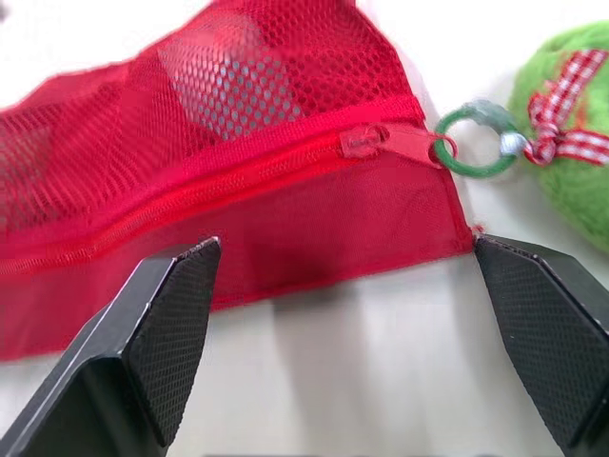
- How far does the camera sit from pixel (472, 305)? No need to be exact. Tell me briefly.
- Along the camera's viewing axis, pixel (472, 305) is 97 mm out.
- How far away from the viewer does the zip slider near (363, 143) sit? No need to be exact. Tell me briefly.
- The estimated depth of the zip slider near (363, 143) from the camera is 106 mm.
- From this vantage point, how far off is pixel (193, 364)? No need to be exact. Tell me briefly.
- From the viewpoint of this photo, pixel (193, 364) is 78 mm away.
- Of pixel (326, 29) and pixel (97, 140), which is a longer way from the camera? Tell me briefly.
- Of pixel (326, 29) and pixel (97, 140), the one sitting further away is pixel (97, 140).
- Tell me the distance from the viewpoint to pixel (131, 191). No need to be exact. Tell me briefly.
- The depth of pixel (131, 191) is 138 mm.
